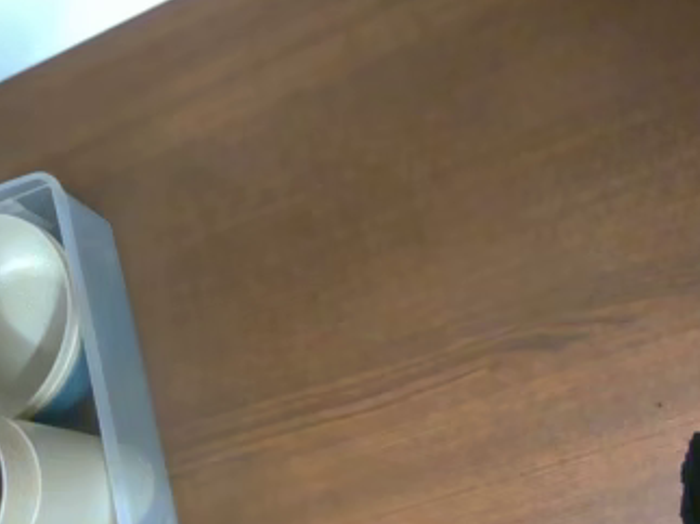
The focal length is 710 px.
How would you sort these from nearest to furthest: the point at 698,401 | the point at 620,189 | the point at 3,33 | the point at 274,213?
1. the point at 698,401
2. the point at 620,189
3. the point at 274,213
4. the point at 3,33

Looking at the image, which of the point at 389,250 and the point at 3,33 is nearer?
the point at 389,250

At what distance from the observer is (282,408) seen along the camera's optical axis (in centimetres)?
54.0

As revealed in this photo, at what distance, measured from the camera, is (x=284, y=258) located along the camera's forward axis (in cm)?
56.6

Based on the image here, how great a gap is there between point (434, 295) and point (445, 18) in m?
0.234

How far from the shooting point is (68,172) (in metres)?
0.631

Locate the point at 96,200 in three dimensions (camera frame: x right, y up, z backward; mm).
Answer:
(-228, 56, -618)

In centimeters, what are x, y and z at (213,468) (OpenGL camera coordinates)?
(-10.5, -15.8, -54.0)

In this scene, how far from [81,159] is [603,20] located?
46.3 cm

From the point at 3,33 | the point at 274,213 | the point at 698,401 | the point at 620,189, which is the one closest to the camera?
the point at 698,401

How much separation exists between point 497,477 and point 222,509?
204mm

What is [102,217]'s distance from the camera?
611mm

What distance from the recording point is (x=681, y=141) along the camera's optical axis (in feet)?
1.701

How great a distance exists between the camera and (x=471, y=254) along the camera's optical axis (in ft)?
1.752

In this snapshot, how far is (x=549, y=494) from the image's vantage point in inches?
19.18

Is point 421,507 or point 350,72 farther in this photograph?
point 350,72

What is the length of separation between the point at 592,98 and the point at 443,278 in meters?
0.178

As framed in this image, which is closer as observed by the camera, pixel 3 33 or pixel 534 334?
pixel 534 334

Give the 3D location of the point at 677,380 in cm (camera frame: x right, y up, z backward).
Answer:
(21.7, -7.8, -48.5)

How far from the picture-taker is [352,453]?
521 mm

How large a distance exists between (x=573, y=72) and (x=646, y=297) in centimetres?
18.0

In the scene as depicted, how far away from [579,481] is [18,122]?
0.578 meters

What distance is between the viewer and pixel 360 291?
1.792 feet
